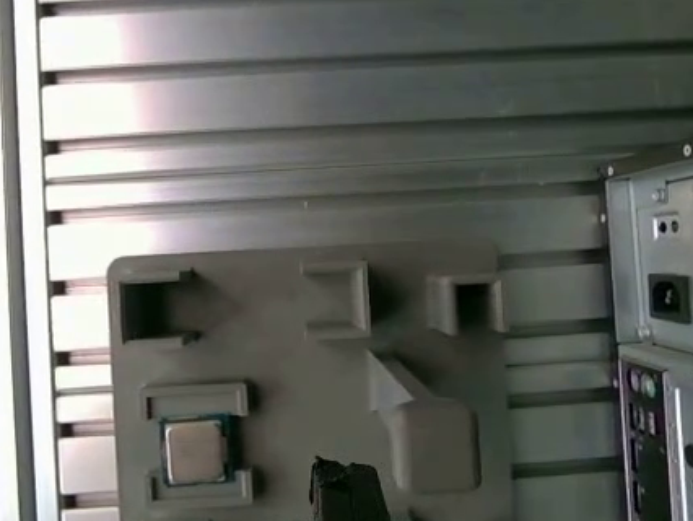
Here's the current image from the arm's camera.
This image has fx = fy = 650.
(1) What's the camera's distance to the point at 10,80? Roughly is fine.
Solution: The point at 10,80 sits about 356mm away.
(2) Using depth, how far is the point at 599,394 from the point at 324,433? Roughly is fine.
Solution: Somewhere around 160mm.
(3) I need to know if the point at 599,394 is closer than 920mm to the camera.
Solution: yes
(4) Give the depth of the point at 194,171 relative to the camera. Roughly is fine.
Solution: 361mm, roughly.
